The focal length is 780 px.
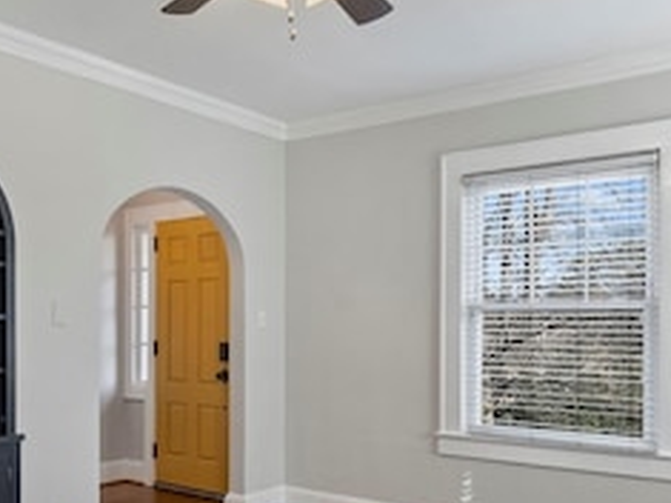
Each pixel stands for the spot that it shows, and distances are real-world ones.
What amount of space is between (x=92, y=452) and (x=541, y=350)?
2.64 meters

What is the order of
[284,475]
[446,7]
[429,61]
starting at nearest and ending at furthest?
[446,7]
[429,61]
[284,475]

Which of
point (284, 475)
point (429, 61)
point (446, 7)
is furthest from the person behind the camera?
point (284, 475)

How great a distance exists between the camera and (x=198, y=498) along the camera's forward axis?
19.3ft

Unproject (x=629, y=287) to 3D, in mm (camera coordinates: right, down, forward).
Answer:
(1537, 216, 4389)

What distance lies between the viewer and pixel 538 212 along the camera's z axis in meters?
4.73

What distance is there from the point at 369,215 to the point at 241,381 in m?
1.42

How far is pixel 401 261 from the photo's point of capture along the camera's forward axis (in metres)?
5.17

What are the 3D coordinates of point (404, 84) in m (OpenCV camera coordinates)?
(0.37, -0.97, 4.85)

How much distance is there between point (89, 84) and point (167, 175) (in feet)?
2.38

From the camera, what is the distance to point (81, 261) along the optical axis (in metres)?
4.13

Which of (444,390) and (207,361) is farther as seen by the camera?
(207,361)

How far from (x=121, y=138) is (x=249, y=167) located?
1.15 m

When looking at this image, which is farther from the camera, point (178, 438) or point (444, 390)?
point (178, 438)

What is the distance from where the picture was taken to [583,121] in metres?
4.58

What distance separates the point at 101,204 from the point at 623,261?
2.87 metres

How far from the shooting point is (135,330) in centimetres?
675

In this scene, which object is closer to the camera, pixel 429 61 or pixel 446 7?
pixel 446 7

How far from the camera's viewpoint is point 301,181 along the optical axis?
5.66m

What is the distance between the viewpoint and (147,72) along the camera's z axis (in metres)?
4.50

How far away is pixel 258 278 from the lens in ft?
17.7

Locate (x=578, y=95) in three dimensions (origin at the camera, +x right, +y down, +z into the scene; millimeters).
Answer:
(1301, -832, 4612)

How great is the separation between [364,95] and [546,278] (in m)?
1.59
